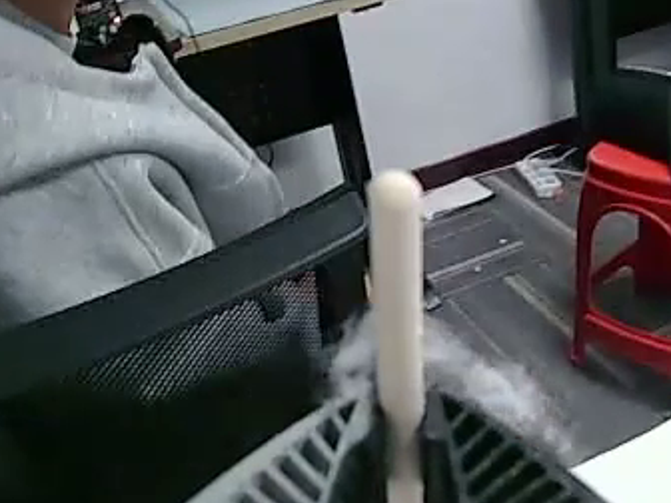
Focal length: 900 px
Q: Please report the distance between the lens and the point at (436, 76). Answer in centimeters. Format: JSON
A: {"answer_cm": 224.8}
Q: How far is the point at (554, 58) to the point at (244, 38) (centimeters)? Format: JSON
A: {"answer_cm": 104.7}
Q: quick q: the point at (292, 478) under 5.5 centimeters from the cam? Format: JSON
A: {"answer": false}
